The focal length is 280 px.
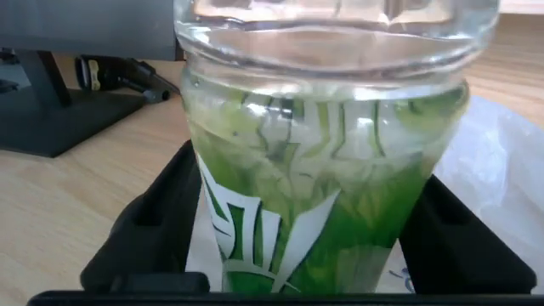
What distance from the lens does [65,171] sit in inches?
12.45

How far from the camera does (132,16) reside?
1.015 ft

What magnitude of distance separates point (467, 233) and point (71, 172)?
0.366 meters

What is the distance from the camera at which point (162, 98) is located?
1.639ft

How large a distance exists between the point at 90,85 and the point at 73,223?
0.372 m

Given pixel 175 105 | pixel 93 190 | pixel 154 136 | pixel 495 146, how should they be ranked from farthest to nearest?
pixel 175 105, pixel 154 136, pixel 93 190, pixel 495 146

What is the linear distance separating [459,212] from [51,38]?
0.450 m

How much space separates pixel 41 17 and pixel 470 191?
48.9cm

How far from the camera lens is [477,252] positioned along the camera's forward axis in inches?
2.83

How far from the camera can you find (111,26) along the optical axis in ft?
1.047

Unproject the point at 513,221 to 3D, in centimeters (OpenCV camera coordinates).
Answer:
(16.8, 4.7, 19.4)

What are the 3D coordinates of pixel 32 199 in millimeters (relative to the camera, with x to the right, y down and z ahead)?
(-234, 46, 275)

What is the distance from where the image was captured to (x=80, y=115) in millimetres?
422

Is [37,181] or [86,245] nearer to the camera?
[86,245]

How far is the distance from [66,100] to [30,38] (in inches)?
4.29

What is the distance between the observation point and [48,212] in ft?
0.851

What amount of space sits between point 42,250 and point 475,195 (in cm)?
33.5

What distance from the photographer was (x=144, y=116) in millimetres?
442

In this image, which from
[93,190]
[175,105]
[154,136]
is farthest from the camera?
[175,105]

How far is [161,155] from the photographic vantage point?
13.57 inches

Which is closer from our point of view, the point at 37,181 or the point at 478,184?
the point at 478,184

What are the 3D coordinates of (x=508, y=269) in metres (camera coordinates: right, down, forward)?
(0.057, 0.028, 0.067)
